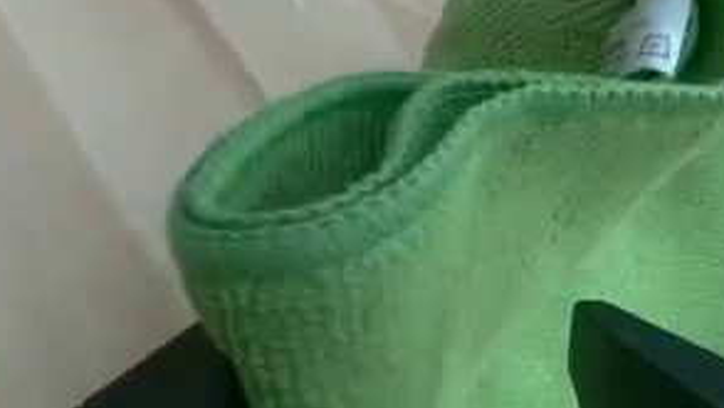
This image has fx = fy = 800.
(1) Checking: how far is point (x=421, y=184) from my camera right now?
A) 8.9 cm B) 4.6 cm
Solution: A) 8.9 cm
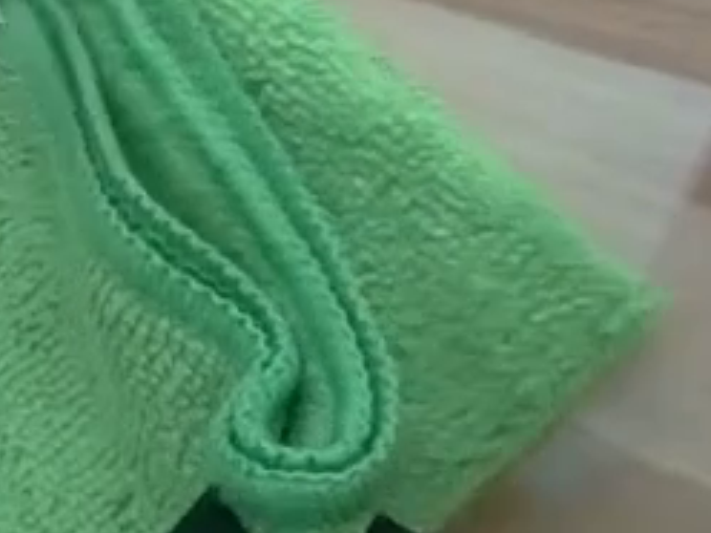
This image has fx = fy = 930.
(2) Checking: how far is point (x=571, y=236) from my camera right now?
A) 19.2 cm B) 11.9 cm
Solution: B) 11.9 cm
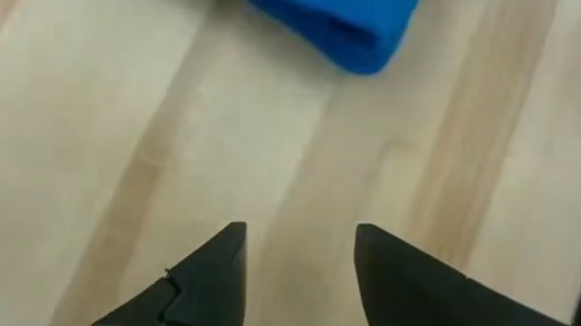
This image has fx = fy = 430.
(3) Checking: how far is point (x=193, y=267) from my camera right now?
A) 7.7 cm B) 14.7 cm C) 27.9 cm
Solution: A) 7.7 cm
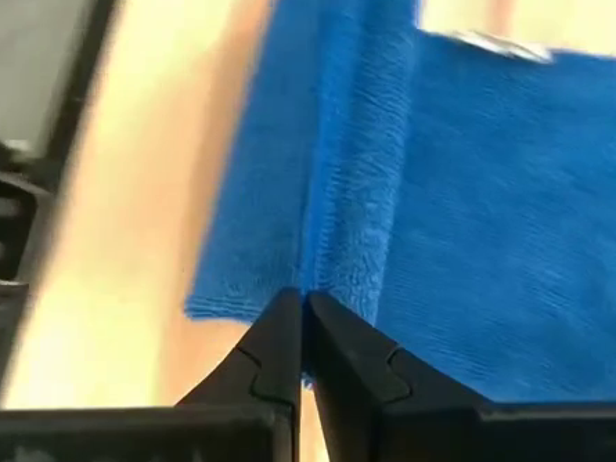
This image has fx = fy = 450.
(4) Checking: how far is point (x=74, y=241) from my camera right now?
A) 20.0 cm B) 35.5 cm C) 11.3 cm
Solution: A) 20.0 cm
